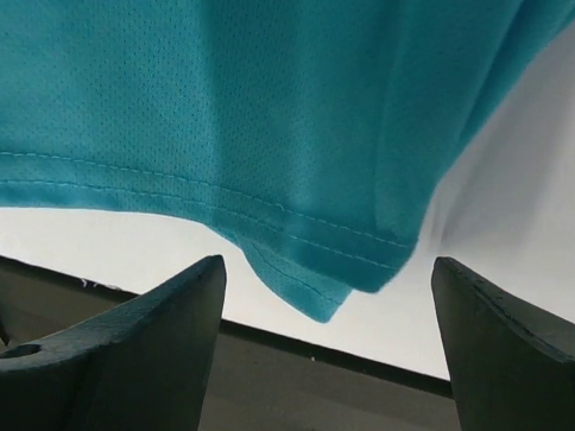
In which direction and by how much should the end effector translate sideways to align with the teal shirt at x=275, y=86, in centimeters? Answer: left 1.4
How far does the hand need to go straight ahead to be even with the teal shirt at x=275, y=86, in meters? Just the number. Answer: 0.022
